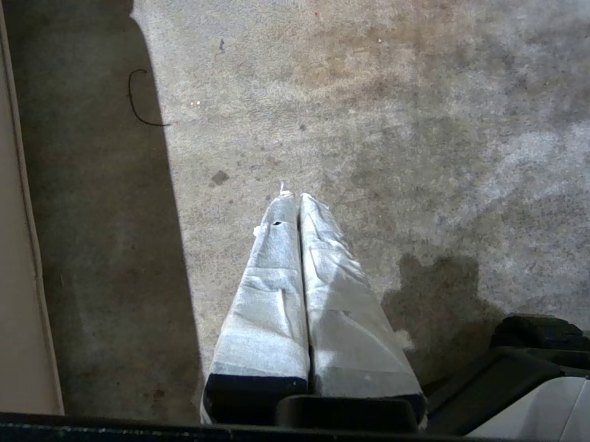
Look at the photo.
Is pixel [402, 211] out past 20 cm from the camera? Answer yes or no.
yes
